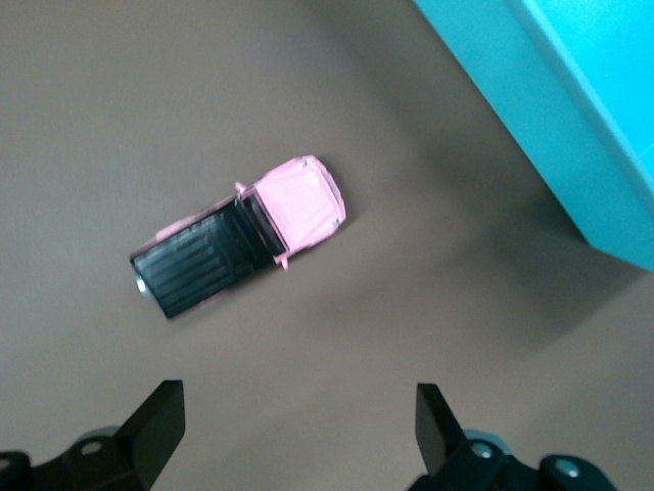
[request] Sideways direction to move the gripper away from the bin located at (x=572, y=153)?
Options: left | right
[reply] left
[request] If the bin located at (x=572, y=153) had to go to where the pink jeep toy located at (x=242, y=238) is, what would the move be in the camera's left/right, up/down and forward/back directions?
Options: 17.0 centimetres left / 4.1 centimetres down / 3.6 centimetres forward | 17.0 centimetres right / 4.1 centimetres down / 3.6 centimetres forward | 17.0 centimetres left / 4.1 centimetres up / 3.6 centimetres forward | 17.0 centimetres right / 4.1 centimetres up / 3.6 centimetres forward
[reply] 17.0 centimetres left / 4.1 centimetres down / 3.6 centimetres forward
